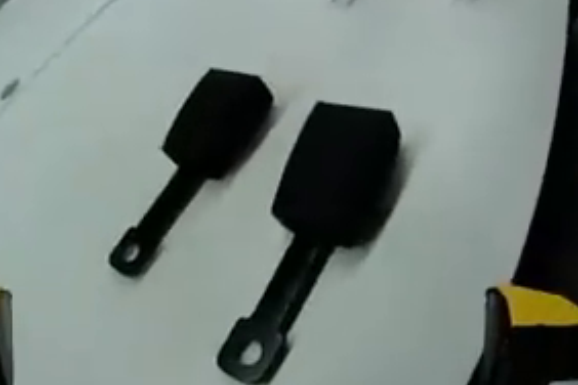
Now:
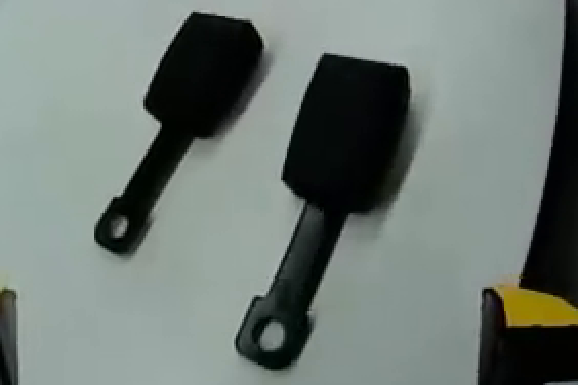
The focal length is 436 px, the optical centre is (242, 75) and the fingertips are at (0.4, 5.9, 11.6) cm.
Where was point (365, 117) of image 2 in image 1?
[352, 157]
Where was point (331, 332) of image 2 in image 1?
[308, 353]
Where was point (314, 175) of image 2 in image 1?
[302, 209]
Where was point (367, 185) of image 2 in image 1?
[353, 218]
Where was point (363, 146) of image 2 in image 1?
[349, 182]
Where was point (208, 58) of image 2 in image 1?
[220, 108]
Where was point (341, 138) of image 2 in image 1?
[326, 176]
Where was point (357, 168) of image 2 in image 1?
[343, 203]
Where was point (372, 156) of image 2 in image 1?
[357, 192]
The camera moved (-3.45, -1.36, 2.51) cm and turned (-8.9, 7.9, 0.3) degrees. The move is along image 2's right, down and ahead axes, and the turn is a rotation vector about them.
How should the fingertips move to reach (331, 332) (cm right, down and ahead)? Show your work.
Match in image 1: (308, 353)
Lens distortion: large, but it mostly cancels out here
Corrected for the turn = (308, 353) rotated by (8.9, -7.9, -0.3) degrees = (246, 263)
Parallax in x = 246 - 331 = -85 px
Pixels from centre = 246 - 242 = 4 px
Depth = (focal length * move right - pixels from centre * move ahead) / parallax = (436 * (-3.45) - 4 * 2.51) / (-85) = (-1504.2 - 10.04) / (-85) = -1514.24 / (-85) = 17.8 cm
Right of the camera: about 4.2 cm
Down from the camera: about 12.2 cm
From the fingertips = (right, down, depth) - fingertips = (4.2, 12.2, 17.8) - (0.4, 5.9, 11.6) = (3.8, 6.3, 6.2) cm
Would the fingertips close on that exact spot? no
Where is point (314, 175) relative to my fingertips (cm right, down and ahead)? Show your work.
Match in image 1: (302, 209)
Lens distortion: small
Corrected for the turn = (302, 209) rotated by (8.9, -7.9, -0.3) degrees = (241, 137)
Parallax in x = 241 - 314 = -73 px
Pixels from centre = 241 - 242 = -1 px
Depth = (focal length * move right - pixels from centre * move ahead) / parallax = (436 * (-3.45) - (-1) * 2.51) / (-73) = (-1504.2 - (-2.51)) / (-73) = -1501.69 / (-73) = 20.6 cm
Right of the camera: about 3.5 cm
Down from the camera: about 4.8 cm
From the fingertips = (right, down, depth) - fingertips = (3.5, 4.8, 20.6) - (0.4, 5.9, 11.6) = (3.1, -1.1, 9.0) cm
Would the fingertips close on that exact spot? no
